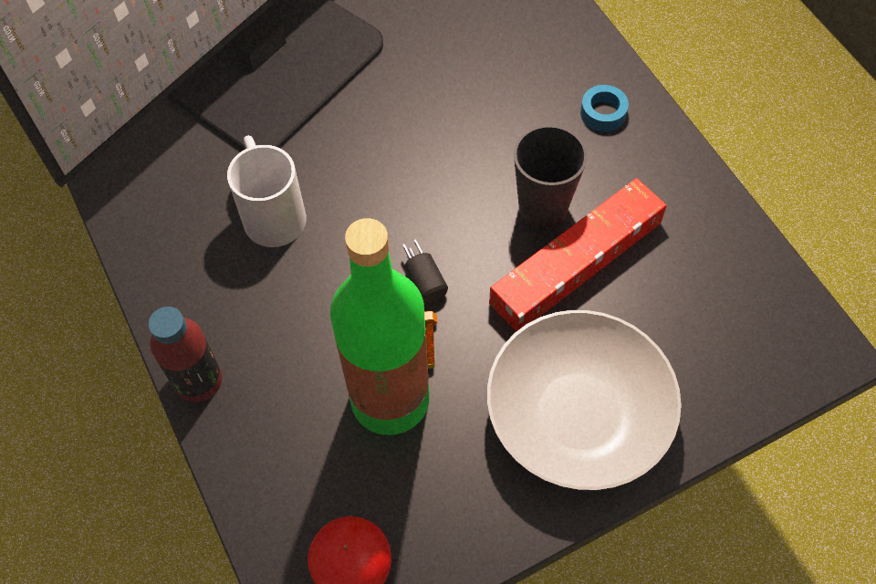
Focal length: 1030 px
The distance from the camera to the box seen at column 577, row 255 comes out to 40.4 in.
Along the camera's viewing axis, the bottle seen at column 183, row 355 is 36.0 in out.
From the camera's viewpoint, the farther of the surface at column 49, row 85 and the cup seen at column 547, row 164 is the cup seen at column 547, row 164.
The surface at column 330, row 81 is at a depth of 45.9 in.
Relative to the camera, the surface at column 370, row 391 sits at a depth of 35.0 in.
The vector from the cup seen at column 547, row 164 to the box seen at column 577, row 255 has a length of 4.2 in.
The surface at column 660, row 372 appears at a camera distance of 38.2 in.
